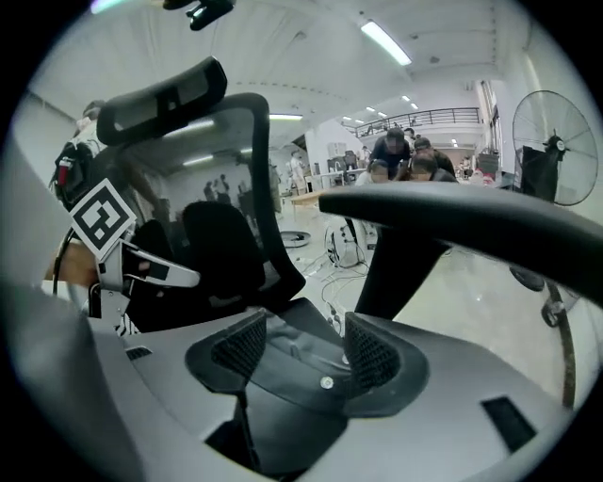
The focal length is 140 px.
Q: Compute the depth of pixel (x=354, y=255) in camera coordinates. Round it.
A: approximately 113 centimeters
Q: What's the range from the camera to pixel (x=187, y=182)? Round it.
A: approximately 24 centimeters
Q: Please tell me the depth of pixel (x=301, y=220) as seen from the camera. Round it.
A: approximately 265 centimeters
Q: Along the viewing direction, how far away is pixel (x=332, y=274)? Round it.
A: approximately 115 centimeters
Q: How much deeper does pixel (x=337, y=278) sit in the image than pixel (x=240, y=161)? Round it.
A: approximately 81 centimeters
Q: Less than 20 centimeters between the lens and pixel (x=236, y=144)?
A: no
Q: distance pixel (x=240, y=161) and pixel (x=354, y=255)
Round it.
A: approximately 106 centimeters
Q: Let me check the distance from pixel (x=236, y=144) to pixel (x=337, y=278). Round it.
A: approximately 105 centimeters
